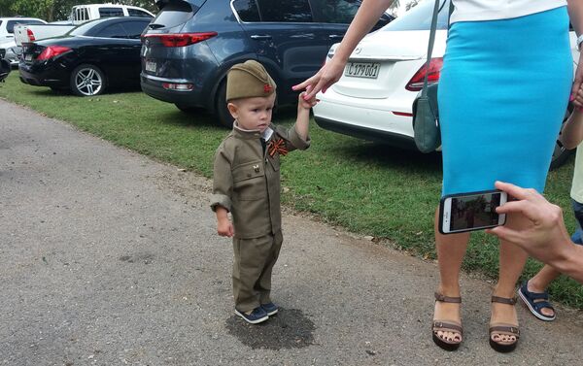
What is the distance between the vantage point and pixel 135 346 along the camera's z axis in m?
2.48

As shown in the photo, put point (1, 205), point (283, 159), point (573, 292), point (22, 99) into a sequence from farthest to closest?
point (22, 99) > point (283, 159) > point (1, 205) > point (573, 292)

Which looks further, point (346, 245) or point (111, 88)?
point (111, 88)

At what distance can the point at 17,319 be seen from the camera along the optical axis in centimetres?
270

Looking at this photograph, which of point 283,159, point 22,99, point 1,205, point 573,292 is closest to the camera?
point 573,292

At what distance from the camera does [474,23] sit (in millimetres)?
2094

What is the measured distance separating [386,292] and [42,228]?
248 centimetres

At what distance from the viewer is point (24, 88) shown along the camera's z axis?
40.4 ft

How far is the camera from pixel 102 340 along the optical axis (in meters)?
2.52

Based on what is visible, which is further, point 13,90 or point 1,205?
point 13,90

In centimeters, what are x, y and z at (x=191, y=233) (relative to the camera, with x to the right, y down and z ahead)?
(-69, 35, 380)

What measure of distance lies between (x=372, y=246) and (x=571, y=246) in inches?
95.7

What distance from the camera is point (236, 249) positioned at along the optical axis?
99.6 inches

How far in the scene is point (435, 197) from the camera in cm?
422

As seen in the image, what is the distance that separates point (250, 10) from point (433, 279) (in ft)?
16.9

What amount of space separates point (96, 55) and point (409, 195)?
827cm

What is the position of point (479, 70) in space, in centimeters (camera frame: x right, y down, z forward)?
(72, -43, 212)

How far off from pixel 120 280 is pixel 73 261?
1.45 ft

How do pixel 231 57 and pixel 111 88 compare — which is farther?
pixel 111 88

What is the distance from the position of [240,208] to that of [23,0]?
33.3 meters

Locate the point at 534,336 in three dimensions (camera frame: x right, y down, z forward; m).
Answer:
(1.12, 0.70, 2.53)

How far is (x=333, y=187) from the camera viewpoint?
456 cm

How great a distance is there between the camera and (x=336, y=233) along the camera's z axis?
3.76 metres
